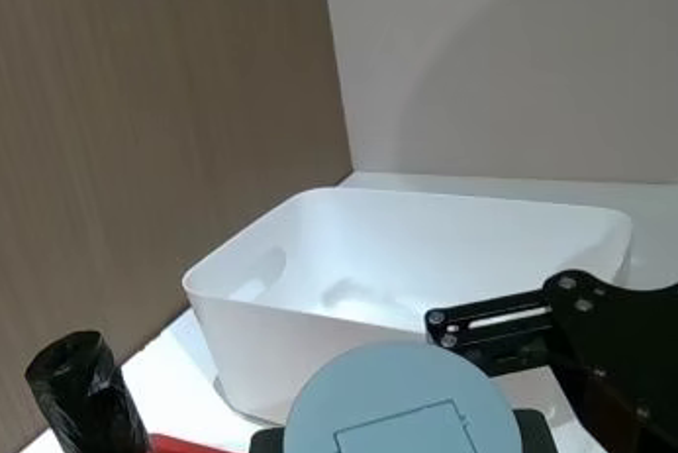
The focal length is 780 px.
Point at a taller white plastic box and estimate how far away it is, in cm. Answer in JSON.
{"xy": [345, 267], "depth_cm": 72.1}
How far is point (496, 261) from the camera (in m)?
0.658
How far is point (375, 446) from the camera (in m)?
0.161
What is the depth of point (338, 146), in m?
1.031
